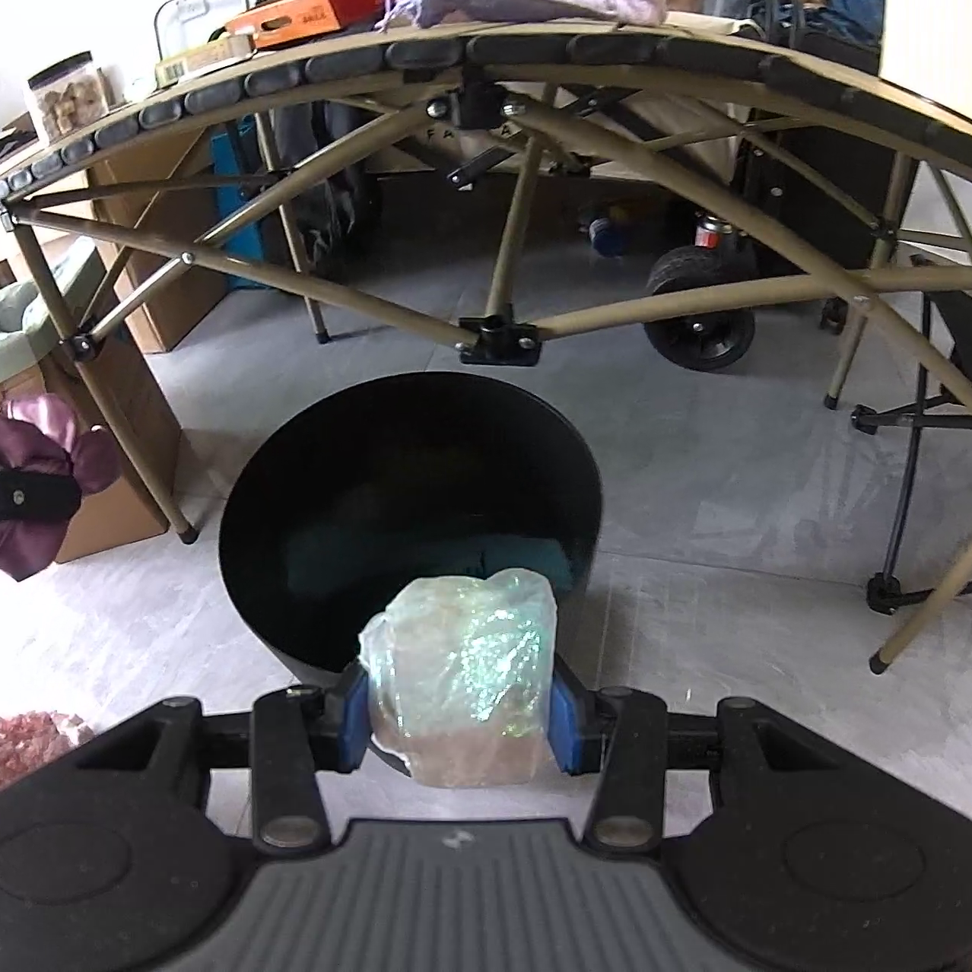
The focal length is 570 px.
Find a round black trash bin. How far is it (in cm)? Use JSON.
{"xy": [401, 479], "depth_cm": 44.2}
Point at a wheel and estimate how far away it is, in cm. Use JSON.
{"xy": [709, 341], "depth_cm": 74.1}
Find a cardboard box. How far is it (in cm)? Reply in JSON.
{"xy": [114, 516], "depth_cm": 64.0}
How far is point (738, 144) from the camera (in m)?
0.55
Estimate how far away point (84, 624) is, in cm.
61.2
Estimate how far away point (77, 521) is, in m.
0.63
